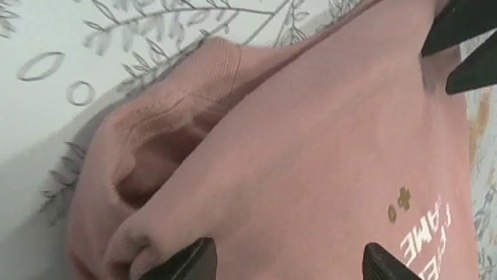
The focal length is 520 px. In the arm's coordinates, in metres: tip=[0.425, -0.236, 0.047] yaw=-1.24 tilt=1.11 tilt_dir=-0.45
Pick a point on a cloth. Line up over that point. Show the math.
Cloth: pixel (313, 170)
Where the gripper would land: (237, 240)
Error right in the picture ≈ 0.037 m
Error up in the picture ≈ 0.017 m
Picture right, in the arm's axes = (cos(yaw), sin(yaw)) = (cos(-1.24), sin(-1.24)) = (0.325, -0.946)
Picture up, in the arm's axes = (-sin(yaw), cos(yaw)) = (0.946, 0.325)
Move = error right * picture right + error up * picture up = 0.037 * (0.325, -0.946) + 0.017 * (0.946, 0.325) = (0.028, -0.029) m
Goal = tip + move = (0.425, -0.236) + (0.028, -0.029) = (0.453, -0.265) m
Distance to move = sqrt(0.028^2 + (-0.029)^2) = 0.040 m
Lined up before moving (within 0.02 m)? 0.040 >= 0.02, so no
